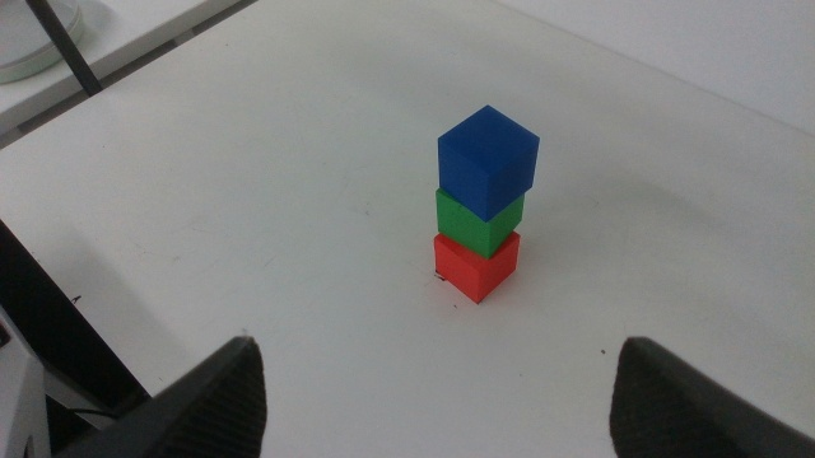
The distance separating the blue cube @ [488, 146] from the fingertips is 28.0 cm.
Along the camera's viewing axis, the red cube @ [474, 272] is 45.0 cm out.
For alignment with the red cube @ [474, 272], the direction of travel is right.
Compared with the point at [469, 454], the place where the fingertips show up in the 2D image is higher.
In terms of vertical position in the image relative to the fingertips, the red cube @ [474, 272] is further up.
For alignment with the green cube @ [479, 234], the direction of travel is right.
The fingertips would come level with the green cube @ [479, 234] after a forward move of 29.3 cm.
